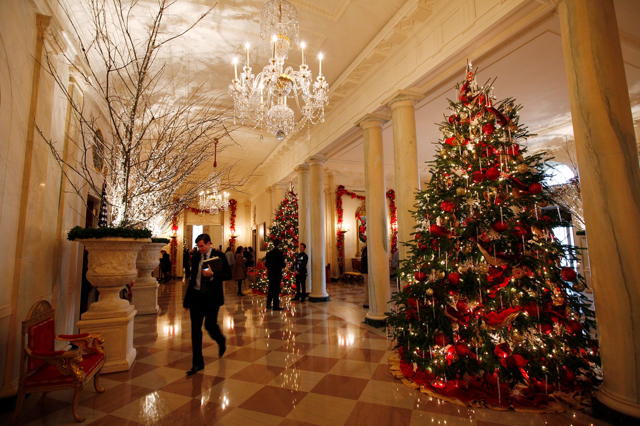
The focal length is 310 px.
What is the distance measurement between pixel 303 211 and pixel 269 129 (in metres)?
4.45

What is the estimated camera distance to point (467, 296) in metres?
3.12

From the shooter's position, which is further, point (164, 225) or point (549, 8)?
point (164, 225)

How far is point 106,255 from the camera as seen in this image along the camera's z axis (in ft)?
11.5

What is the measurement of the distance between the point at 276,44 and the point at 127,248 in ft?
10.7

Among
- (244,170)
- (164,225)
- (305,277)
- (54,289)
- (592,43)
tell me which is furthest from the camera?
(244,170)

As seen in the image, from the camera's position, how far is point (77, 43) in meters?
4.32

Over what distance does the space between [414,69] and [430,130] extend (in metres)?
4.51

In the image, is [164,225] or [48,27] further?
[164,225]

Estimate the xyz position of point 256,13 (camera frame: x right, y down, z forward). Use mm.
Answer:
(-957, -2991, 4625)

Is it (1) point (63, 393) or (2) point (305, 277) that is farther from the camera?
(2) point (305, 277)

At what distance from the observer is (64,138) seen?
4168 millimetres

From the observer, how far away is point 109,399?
287cm

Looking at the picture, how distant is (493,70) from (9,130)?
6.81 metres

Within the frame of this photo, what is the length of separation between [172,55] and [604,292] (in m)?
6.68

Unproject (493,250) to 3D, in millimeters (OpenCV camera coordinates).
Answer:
(1721, 375, 3068)

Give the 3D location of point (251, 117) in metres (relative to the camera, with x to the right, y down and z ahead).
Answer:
(-1.81, -2.54, 8.19)

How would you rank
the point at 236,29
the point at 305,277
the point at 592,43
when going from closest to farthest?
1. the point at 592,43
2. the point at 236,29
3. the point at 305,277

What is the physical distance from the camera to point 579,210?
25.5ft

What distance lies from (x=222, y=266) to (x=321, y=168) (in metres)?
5.41

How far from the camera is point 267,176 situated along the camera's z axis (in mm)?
13648

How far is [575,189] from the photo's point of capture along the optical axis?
7.65 metres

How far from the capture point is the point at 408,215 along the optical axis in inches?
193
